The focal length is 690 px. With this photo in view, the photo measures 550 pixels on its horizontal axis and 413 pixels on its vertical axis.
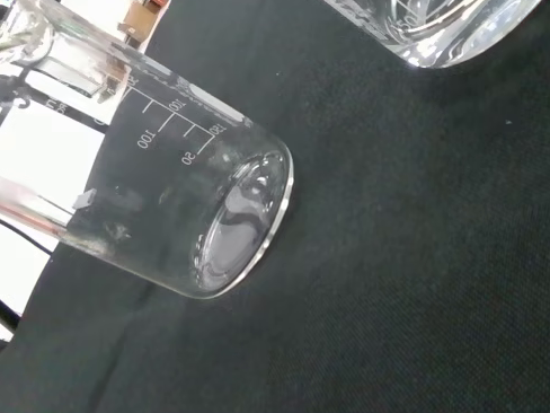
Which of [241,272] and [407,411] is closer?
[407,411]

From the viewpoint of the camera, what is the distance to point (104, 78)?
0.203 metres

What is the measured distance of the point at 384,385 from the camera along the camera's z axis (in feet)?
0.471

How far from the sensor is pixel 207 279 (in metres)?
0.231

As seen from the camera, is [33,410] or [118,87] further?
[33,410]

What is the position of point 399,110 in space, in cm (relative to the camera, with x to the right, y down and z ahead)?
(3.5, -2.7, 19.2)

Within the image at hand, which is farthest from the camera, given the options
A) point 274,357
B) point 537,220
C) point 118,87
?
point 118,87

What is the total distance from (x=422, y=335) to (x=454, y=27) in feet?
0.248

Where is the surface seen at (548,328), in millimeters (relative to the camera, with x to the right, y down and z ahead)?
(46, 21, 116)

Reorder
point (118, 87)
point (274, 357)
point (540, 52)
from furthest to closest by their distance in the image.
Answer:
point (118, 87), point (274, 357), point (540, 52)

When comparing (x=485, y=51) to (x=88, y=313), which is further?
(x=88, y=313)

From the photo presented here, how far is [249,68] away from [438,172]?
18.4 centimetres

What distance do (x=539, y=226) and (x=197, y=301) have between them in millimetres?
143

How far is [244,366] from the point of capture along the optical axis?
7.72 inches

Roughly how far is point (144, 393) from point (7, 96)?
0.113m

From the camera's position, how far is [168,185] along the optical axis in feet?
0.710

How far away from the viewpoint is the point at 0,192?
0.650ft

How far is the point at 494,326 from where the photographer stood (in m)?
0.126

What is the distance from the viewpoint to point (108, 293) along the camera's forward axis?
339 millimetres

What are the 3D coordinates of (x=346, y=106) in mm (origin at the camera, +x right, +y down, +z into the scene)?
(23, -32, 221)

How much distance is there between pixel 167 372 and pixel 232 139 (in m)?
0.082

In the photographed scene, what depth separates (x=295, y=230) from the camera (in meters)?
0.209

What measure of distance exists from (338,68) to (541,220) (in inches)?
4.99
